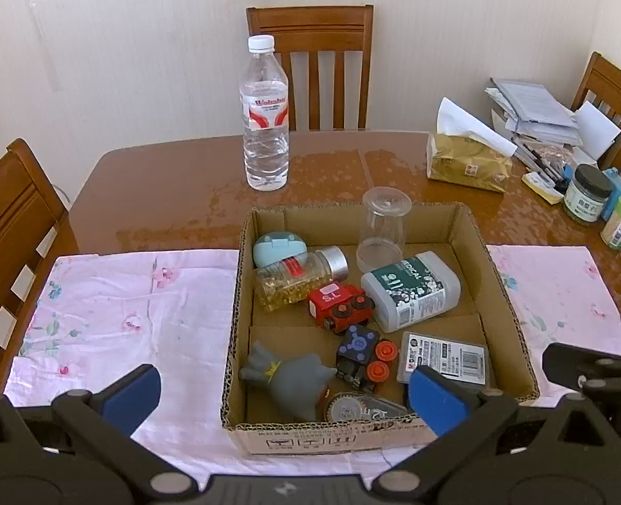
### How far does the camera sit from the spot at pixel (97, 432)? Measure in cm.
6.7 centimetres

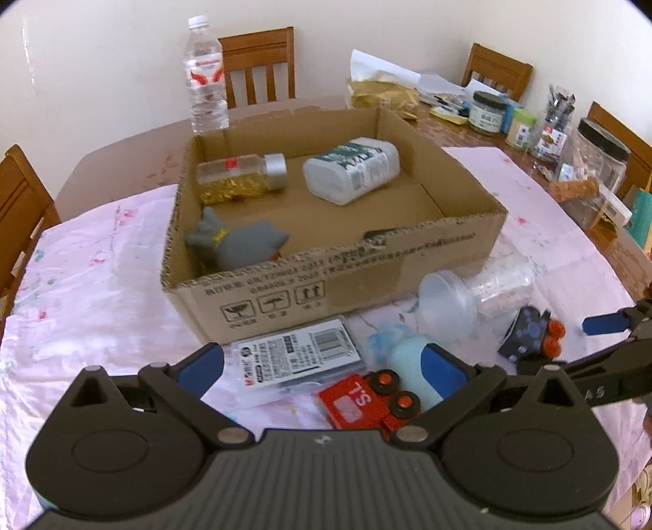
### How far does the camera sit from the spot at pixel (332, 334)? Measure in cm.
21.1 centimetres

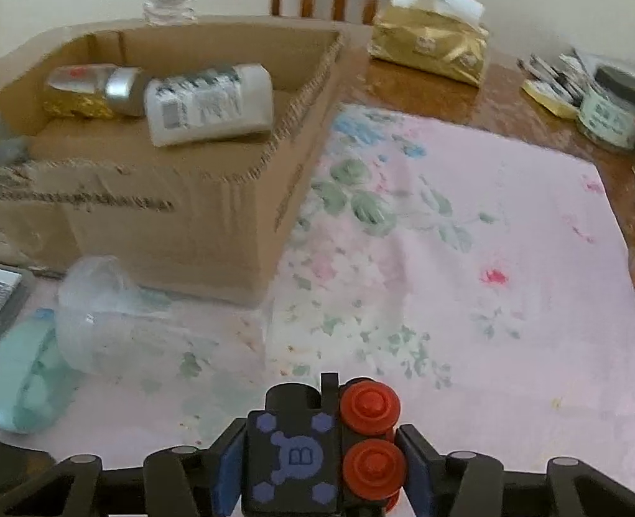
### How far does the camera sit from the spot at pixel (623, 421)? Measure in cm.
19.3 centimetres

